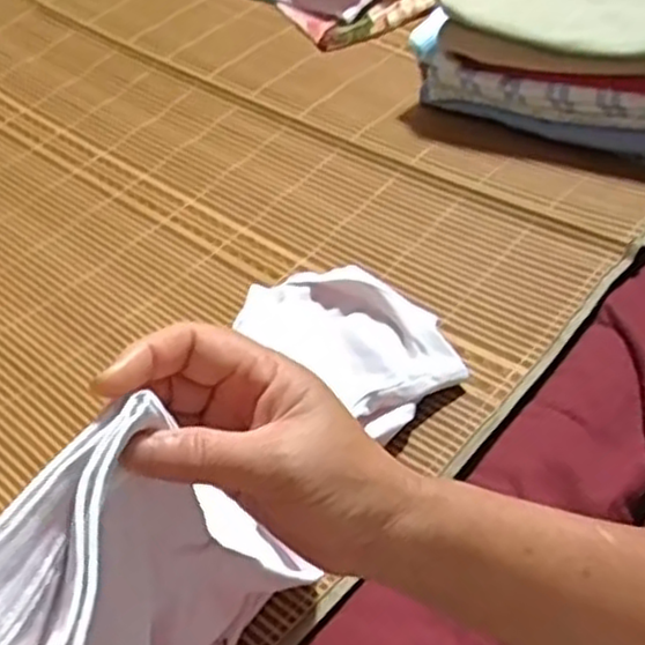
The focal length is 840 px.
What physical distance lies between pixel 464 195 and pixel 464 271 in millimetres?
81

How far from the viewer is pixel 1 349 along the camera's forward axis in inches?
25.91

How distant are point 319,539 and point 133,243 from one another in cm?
46.2

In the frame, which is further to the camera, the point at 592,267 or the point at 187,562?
the point at 592,267

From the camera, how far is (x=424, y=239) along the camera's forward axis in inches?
27.55

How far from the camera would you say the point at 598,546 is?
1.163ft

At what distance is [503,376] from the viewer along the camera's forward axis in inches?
22.86

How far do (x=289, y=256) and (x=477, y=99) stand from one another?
0.235 m

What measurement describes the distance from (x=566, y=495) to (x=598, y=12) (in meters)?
0.436

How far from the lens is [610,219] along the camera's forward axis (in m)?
0.655

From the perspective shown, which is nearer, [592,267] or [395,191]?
[592,267]

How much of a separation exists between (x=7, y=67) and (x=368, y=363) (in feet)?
2.123

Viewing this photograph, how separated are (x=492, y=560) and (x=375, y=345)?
0.257 metres

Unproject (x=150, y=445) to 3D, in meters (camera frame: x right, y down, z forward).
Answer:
(-0.066, 0.048, 0.323)

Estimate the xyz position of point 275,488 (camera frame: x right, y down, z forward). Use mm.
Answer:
(-18, 65, 325)

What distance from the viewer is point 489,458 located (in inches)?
21.42

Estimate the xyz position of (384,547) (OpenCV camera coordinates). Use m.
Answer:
(0.026, 0.094, 0.346)

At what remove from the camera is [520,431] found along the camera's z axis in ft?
1.816

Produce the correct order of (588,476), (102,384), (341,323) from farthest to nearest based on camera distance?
(341,323)
(588,476)
(102,384)

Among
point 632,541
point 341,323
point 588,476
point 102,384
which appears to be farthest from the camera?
point 341,323

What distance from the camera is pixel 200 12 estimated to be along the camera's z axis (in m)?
1.020

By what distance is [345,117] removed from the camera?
2.731ft

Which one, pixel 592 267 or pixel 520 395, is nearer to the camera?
pixel 520 395
